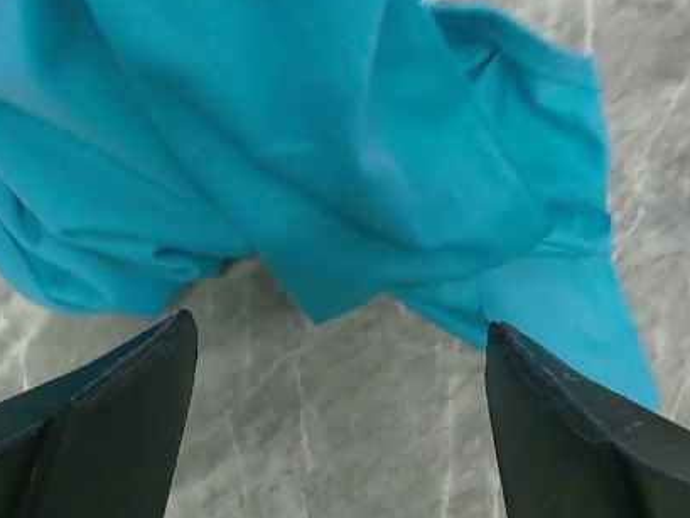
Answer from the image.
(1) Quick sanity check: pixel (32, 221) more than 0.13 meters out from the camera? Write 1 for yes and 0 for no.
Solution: 1
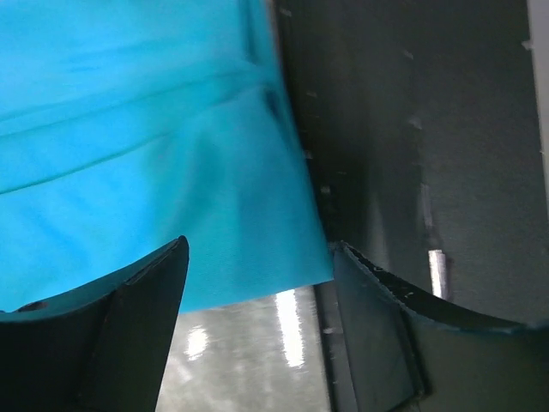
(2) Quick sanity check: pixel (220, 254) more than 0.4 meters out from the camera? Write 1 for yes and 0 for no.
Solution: 0
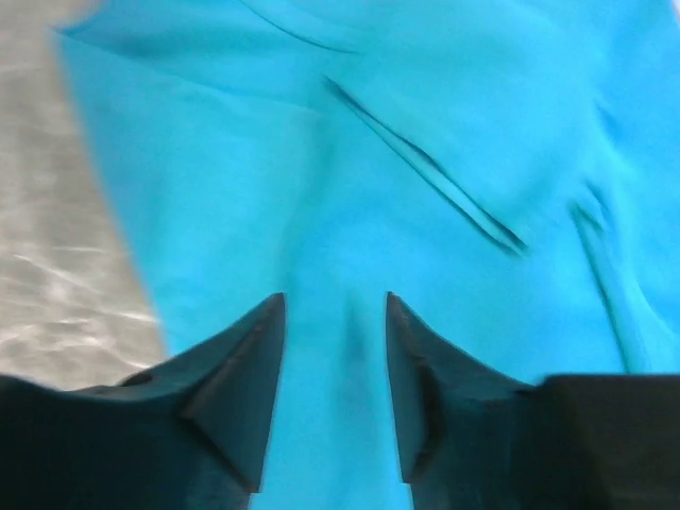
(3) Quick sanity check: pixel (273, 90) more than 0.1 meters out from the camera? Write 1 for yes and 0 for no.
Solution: 1
